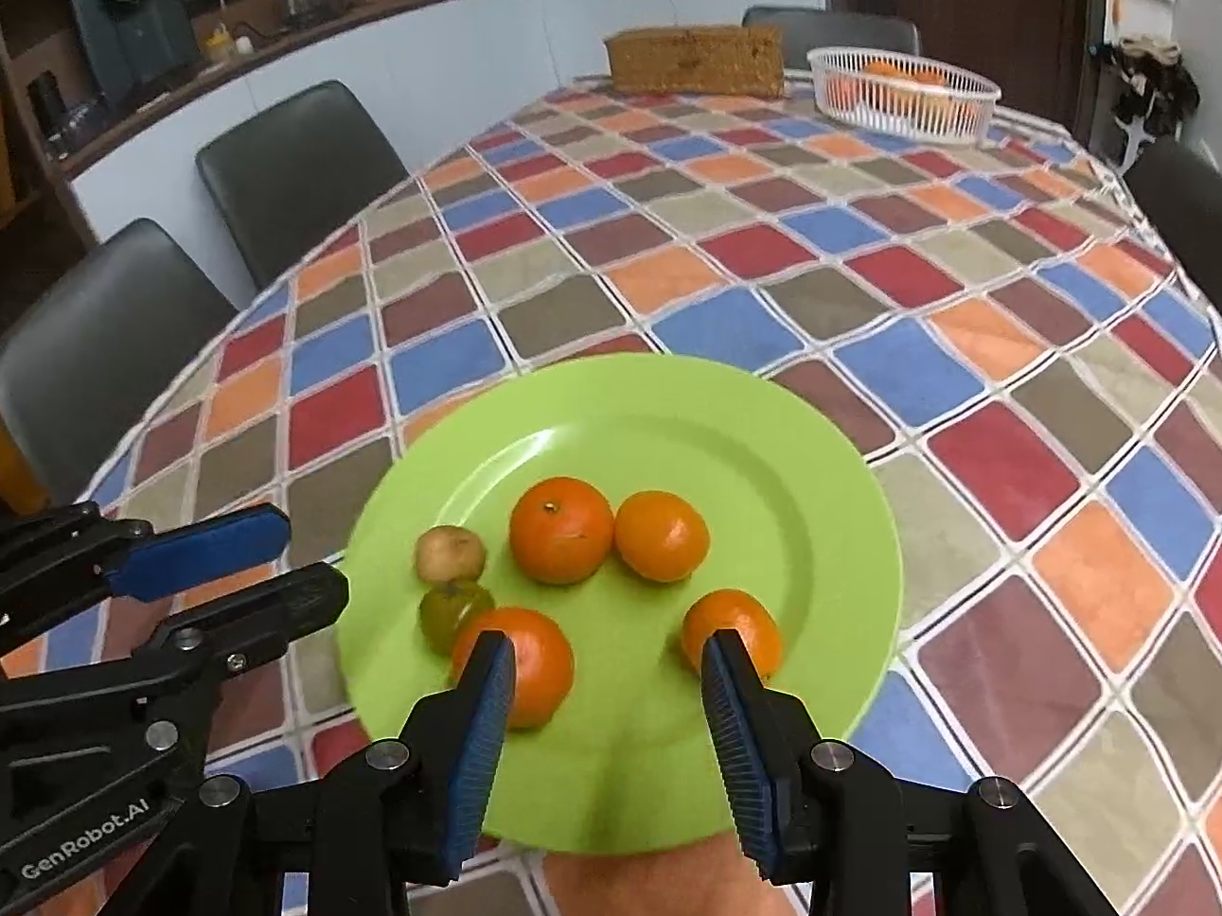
Is the large orange near (559, 521) too big across to fit between gripper fingers set to 60 mm?
A. No
B. Yes

A

To get to the green plate near (623, 773), what vertical direction in the photo does the large orange near (559, 521) need to move in?
A. down
B. up

A

How should the big orange near (543, 654) be displaced, using the camera's left/right, up/down and forward/back directions, so that it sits where the large orange near (559, 521) is?
A. right: 3 mm, down: 40 mm, forward: 29 mm
B. right: 3 mm, up: 40 mm, forward: 29 mm

B

